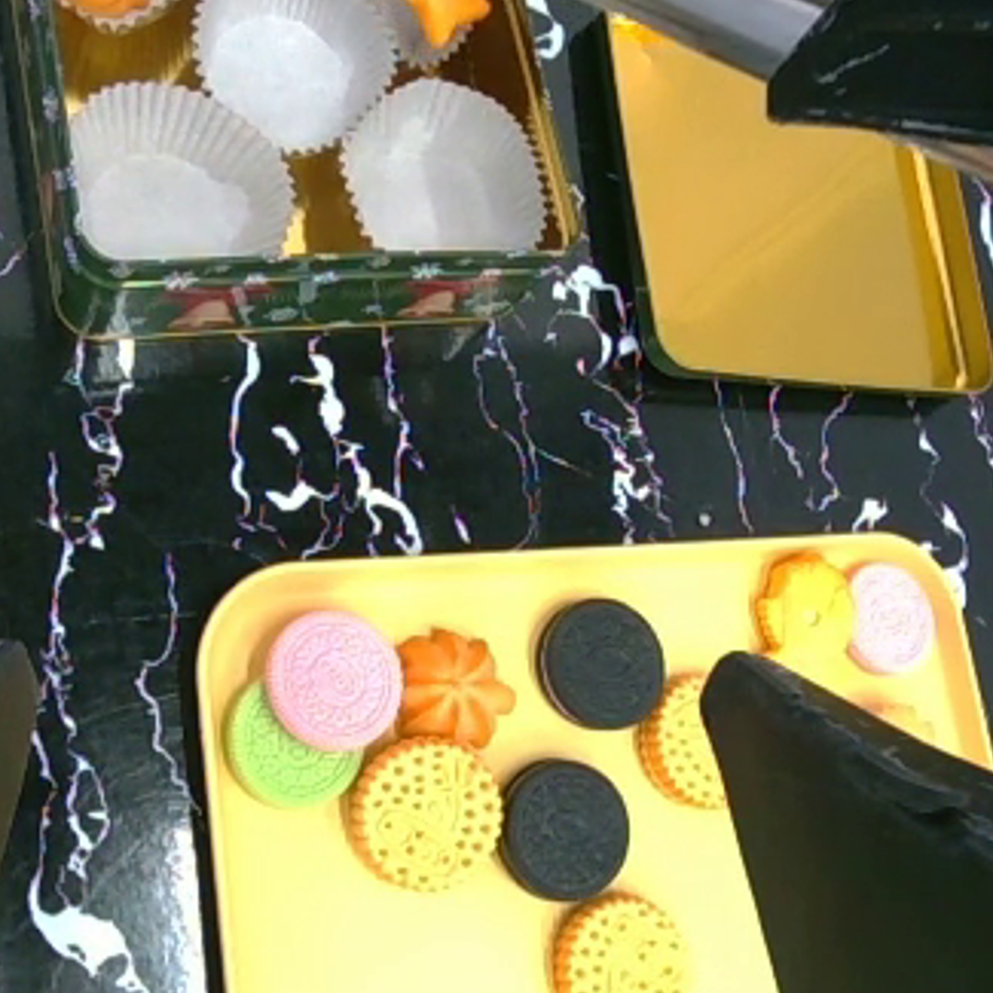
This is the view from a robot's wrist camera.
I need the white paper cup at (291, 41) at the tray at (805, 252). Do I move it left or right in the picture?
right
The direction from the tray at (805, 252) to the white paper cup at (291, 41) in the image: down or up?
up
